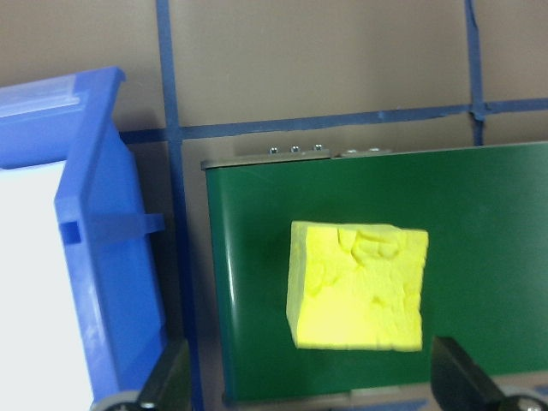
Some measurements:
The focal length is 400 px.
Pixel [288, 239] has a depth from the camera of 24.5 centimeters.
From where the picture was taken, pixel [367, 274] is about 19.0 centimeters away.
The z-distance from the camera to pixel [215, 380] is 31.2 centimeters.
